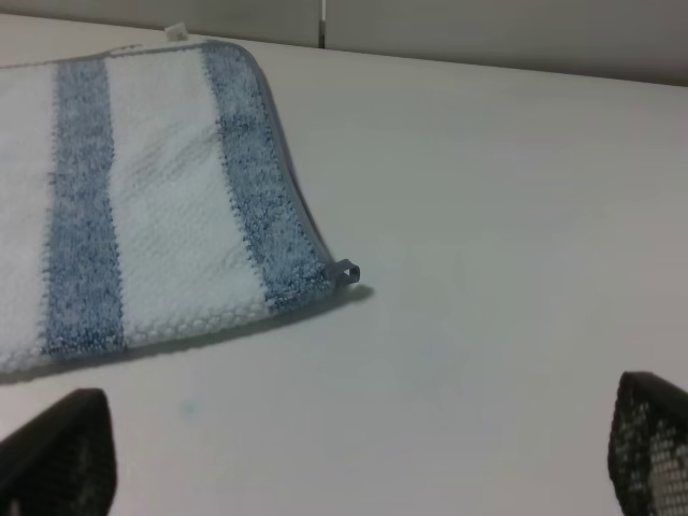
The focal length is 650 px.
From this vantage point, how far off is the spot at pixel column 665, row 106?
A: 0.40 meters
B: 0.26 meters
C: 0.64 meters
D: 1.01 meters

C

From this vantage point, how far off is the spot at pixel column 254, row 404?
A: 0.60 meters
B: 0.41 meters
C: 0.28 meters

B

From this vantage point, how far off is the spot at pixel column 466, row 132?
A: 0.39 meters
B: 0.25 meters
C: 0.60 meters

C

